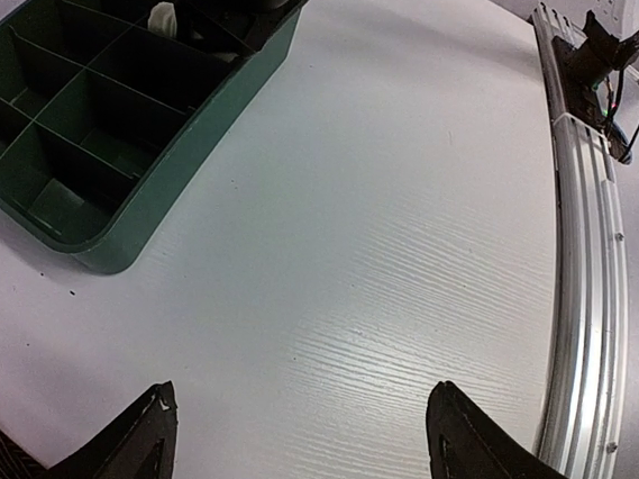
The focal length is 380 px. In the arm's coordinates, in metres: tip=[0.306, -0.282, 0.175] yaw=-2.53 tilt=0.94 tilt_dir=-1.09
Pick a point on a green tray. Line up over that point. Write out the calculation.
Green tray: pixel (90, 116)
Spot straight below the gripper: (259, 401)
Error right in the picture ≈ -0.160 m
Error up in the picture ≈ 0.209 m
Picture right, in the arm's axes = (cos(yaw), sin(yaw)) = (cos(-2.53), sin(-2.53)) = (-0.819, -0.574)
Picture up, in the arm's axes = (-sin(yaw), cos(yaw)) = (0.574, -0.819)
Move = error right · picture right + error up · picture up = -0.160 · (-0.819, -0.574) + 0.209 · (0.574, -0.819) = (0.251, -0.079) m
New position = tip + move = (0.306, -0.282) + (0.251, -0.079) = (0.557, -0.361) m
Length of the move = √(0.251² + (-0.079)²) = 0.263 m
Lined up before the move (within 0.02 m)? 0.263 ≥ 0.02, so no
